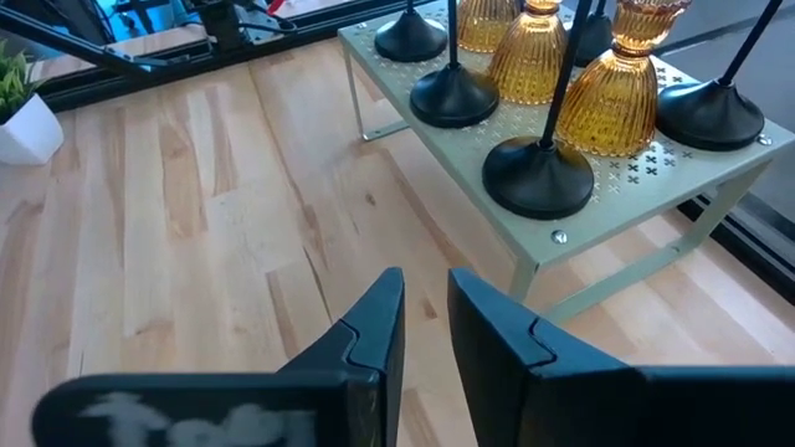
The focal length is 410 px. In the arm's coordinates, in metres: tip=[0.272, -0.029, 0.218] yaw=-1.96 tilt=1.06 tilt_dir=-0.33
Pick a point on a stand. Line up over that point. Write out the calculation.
Stand: at (711, 118)
Spot straight below the gripper: below the picture
Gap right in the picture ~ 0.188 m
Gap up in the picture ~ 0.164 m
Picture right, in the arm's axes = (cos(yaw), sin(yaw)) = (cos(-1.96), sin(-1.96)) = (-0.379, -0.925)
Picture up, in the arm's axes = (-sin(yaw), cos(yaw)) = (0.925, -0.379)
Move = gap right * picture right + gap up * picture up = 0.188 * (-0.379, -0.925) + 0.164 * (0.925, -0.379) = (0.080, -0.236) m
New position = tip + move = (0.272, -0.029) + (0.080, -0.236) = (0.352, -0.265) m
Distance to move = sqrt(0.080**2 + (-0.236)**2) = 0.249 m
Lined up already (within 0.02 m)? 0.249 >= 0.02, so no
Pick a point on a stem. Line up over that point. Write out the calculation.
Stem: at (758, 26)
Spot straight below the gripper: below the picture
Gap right in the picture ~ 0.198 m
Gap up in the picture ~ 0.181 m
Picture right, in the arm's axes = (cos(yaw), sin(yaw)) = (cos(-1.96), sin(-1.96)) = (-0.379, -0.925)
Picture up, in the arm's axes = (-sin(yaw), cos(yaw)) = (0.925, -0.379)
Move = gap right * picture right + gap up * picture up = 0.198 * (-0.379, -0.925) + 0.181 * (0.925, -0.379) = (0.092, -0.252) m
New position = tip + move = (0.272, -0.029) + (0.092, -0.252) = (0.364, -0.281) m
Distance to move = sqrt(0.092**2 + (-0.252)**2) = 0.268 m
Lined up already (within 0.02 m)? 0.268 >= 0.02, so no
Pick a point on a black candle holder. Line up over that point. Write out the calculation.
Black candle holder: at (413, 37)
Spot straight below the gripper: below the picture
Gap right in the picture ~ -0.004 m
Gap up in the picture ~ 0.298 m
Picture right, in the arm's axes = (cos(yaw), sin(yaw)) = (cos(-1.96), sin(-1.96)) = (-0.379, -0.925)
Picture up, in the arm's axes = (-sin(yaw), cos(yaw)) = (0.925, -0.379)
Move = gap right * picture right + gap up * picture up = -0.004 * (-0.379, -0.925) + 0.298 * (0.925, -0.379) = (0.277, -0.109) m
New position = tip + move = (0.272, -0.029) + (0.277, -0.109) = (0.549, -0.138) m
Distance to move = sqrt(0.277**2 + (-0.109)**2) = 0.298 m
Lined up already (within 0.02 m)? 0.298 >= 0.02, so no
